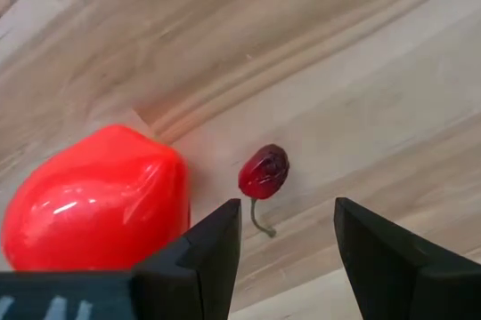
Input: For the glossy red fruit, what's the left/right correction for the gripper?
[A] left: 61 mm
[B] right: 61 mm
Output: A
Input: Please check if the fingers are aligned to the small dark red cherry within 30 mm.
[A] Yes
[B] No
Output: A
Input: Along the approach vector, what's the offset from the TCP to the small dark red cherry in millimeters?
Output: 9 mm
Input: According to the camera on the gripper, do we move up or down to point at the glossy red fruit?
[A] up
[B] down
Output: A
